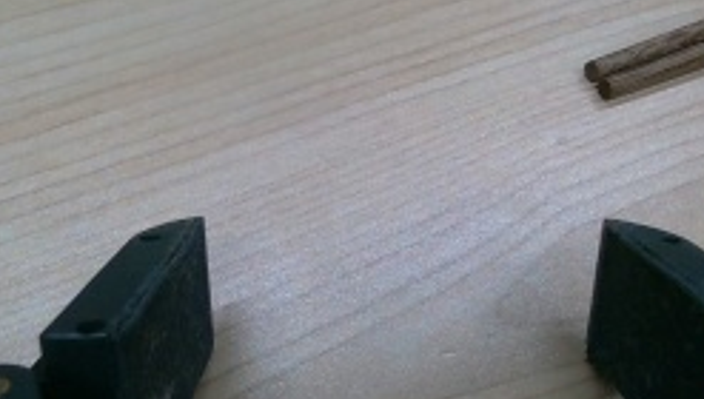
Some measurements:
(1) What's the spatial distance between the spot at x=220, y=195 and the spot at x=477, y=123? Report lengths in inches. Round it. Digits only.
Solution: 2
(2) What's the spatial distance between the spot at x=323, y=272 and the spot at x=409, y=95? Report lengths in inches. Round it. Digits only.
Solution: 2
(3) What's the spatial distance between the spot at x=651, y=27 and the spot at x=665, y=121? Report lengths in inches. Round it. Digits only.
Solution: 1
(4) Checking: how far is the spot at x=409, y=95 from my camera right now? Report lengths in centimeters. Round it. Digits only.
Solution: 14
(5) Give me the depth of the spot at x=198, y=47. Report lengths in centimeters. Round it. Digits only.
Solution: 15
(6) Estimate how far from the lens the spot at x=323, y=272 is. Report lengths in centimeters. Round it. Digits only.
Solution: 12
